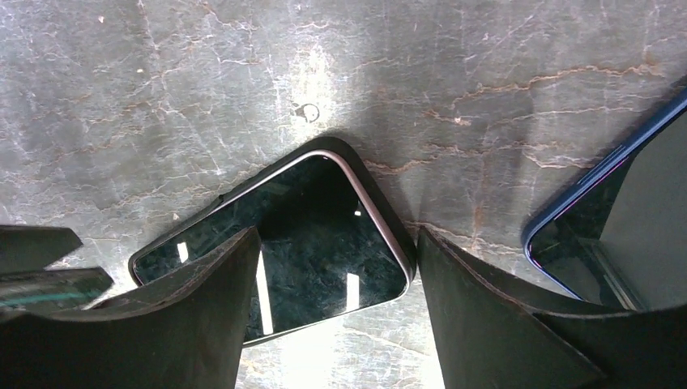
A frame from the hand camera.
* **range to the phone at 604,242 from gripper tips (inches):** 4
